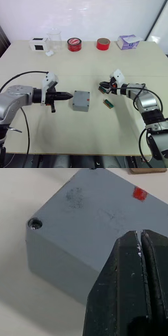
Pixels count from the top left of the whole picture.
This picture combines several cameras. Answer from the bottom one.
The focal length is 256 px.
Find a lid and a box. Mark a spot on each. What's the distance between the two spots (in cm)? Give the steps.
Lid: at (109, 203), depth: about 15.4 cm
Box: at (60, 254), depth: about 13.2 cm
Gap in the image plane: about 3.7 cm
Depth gap = 15.4 - 13.2 = 2.2 cm
Distance = sqrt(gap in the image plane^2 + depth gap^2) = sqrt(3.7^2 + 2.2^2) = 4.3 cm
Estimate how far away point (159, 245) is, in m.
0.077
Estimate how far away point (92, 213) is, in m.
0.145
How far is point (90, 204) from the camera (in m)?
0.149
